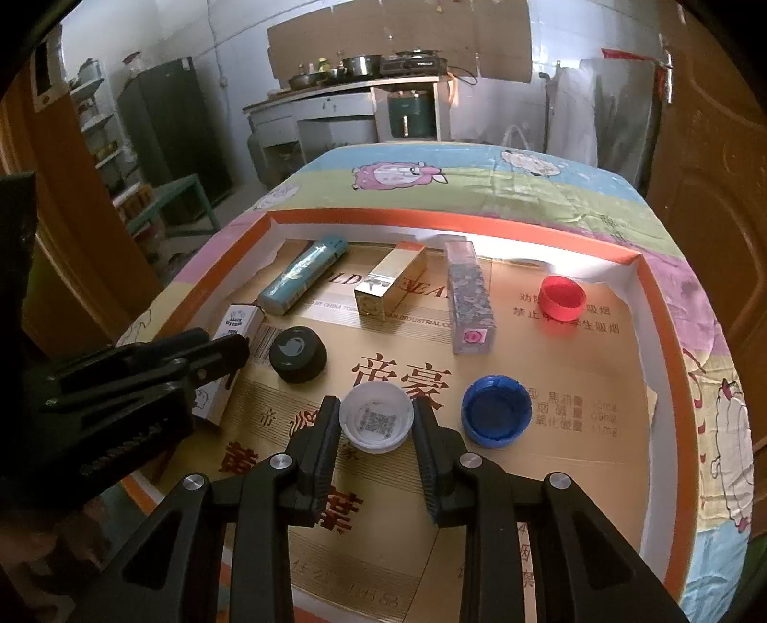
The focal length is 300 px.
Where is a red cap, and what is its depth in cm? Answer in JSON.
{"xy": [560, 297], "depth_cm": 15.1}
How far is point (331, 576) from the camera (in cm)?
8.8
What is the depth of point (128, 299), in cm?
21.3
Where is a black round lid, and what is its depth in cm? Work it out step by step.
Location: (296, 351)
Edge pixels: (275, 369), (320, 339)
Span in pixels = sqrt((320 - 275)^2 + (369 - 339)^2) = 54 px
True span ≈ 2.8 cm
Depth = focal length * true span / span in pixels = 300 * 2.8 / 54 = 15.6 cm
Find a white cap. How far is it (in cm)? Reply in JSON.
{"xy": [377, 411], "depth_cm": 12.2}
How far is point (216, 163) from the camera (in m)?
2.057
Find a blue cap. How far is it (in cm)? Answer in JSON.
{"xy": [496, 407], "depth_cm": 11.6}
